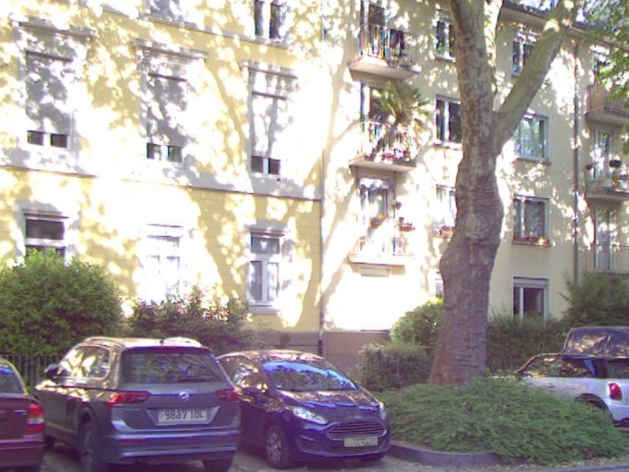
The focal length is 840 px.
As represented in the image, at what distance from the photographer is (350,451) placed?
10854mm

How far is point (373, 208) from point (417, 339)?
428 centimetres

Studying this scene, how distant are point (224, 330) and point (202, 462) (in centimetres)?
902

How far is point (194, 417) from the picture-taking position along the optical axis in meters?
9.62

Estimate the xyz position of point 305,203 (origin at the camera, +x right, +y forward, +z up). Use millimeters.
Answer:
(-265, 25031, 879)

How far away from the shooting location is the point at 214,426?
9.69 m

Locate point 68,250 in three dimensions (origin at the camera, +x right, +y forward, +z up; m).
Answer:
(-5.43, 18.58, -0.30)

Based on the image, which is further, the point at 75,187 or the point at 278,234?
the point at 278,234

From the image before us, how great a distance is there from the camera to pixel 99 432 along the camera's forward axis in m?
9.35

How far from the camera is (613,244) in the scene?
32.2m

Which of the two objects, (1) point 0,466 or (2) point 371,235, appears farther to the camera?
(2) point 371,235

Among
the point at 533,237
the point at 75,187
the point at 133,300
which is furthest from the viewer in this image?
the point at 533,237

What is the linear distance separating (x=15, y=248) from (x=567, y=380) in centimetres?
1319

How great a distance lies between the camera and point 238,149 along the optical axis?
24.1 meters

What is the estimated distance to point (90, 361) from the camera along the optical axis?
1003 cm

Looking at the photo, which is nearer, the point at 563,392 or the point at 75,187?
the point at 563,392

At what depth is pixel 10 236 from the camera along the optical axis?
67.2 feet

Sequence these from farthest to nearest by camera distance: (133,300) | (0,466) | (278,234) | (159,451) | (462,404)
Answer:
(278,234) > (133,300) > (462,404) > (0,466) > (159,451)

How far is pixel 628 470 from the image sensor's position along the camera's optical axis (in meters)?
10.5

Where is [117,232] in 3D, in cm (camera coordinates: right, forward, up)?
(-509, 2195, 8)

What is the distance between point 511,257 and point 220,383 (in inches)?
826

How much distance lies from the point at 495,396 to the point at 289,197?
1307 centimetres

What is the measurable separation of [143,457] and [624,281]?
88.1 feet
